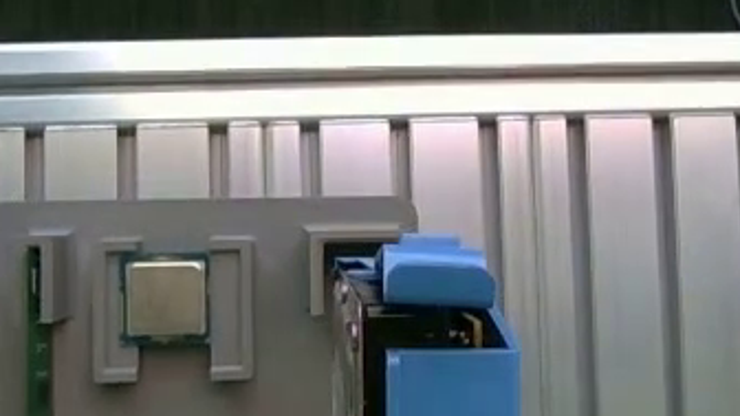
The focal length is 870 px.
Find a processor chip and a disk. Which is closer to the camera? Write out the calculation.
Processor chip: at (166, 298), depth ≈ 35.3 cm
Disk: at (434, 401), depth ≈ 12.6 cm
Depths: 12.6 < 35.3
Closer: disk
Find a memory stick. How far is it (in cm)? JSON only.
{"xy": [36, 392], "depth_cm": 34.3}
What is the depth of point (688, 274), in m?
0.39
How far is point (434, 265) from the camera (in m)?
0.14
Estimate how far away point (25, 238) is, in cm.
34.1
